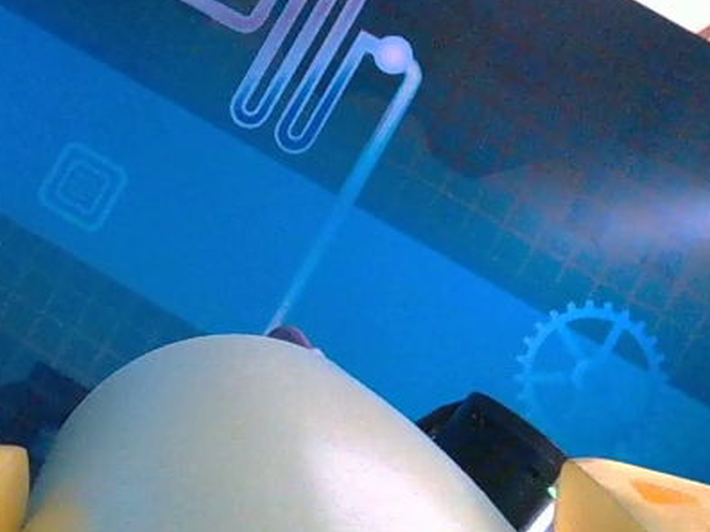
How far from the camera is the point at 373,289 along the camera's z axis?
2.390 ft

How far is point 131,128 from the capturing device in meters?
0.706

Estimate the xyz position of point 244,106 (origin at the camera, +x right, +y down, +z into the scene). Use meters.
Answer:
(-0.115, -0.167, 0.716)

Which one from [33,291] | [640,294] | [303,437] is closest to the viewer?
[303,437]

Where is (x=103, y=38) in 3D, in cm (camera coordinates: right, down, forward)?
(-26.5, -24.0, 70.2)

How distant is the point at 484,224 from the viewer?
29.10 inches

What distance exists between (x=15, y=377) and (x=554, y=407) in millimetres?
557

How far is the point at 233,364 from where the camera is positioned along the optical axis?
0.112m

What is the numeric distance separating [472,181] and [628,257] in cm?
18.0

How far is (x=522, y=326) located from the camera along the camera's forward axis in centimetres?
74.2

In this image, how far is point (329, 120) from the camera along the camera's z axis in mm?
724

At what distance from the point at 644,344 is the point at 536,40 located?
0.336 meters

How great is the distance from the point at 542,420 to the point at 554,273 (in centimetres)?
15.1

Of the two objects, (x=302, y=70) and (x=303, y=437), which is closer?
(x=303, y=437)

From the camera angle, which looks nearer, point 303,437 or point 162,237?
point 303,437

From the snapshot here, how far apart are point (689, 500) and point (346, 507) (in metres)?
0.037

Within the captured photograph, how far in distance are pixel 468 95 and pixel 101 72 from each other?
0.386 m

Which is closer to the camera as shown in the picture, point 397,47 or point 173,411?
point 173,411

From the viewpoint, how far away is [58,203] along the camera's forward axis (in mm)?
700

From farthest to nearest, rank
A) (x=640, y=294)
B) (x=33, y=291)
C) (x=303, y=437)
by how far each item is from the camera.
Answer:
(x=640, y=294) → (x=33, y=291) → (x=303, y=437)

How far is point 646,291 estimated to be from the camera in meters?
0.755

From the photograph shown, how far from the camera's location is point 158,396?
103 mm

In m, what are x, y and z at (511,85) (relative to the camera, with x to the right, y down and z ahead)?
(0.163, -0.190, 0.741)
